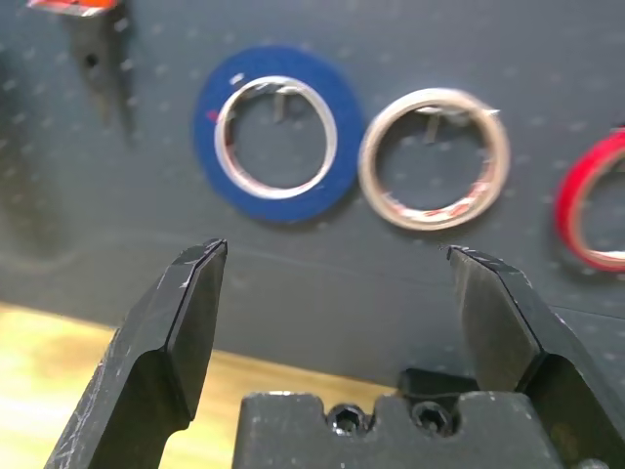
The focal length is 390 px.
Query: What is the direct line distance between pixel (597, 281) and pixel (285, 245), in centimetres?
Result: 23.1 centimetres
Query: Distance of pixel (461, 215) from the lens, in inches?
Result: 10.1 inches
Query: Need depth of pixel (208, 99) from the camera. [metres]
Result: 0.257 metres
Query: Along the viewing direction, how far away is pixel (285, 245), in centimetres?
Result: 31.1 centimetres
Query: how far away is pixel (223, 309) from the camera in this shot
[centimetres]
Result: 35.9 centimetres
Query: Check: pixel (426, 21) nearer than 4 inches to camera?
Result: no
